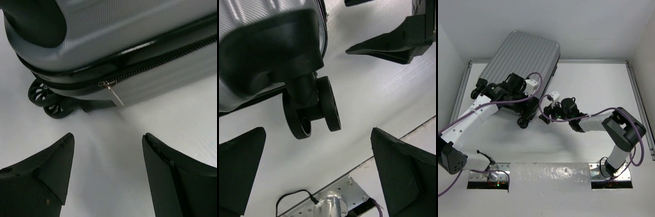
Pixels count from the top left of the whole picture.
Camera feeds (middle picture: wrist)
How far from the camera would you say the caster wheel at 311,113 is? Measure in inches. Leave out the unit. 7.1
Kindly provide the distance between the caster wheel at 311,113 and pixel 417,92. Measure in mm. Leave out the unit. 252
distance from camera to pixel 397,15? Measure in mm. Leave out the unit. 298
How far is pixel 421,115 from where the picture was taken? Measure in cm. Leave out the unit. 35.9
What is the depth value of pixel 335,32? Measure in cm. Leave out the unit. 30.3
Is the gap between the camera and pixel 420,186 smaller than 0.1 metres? Yep.
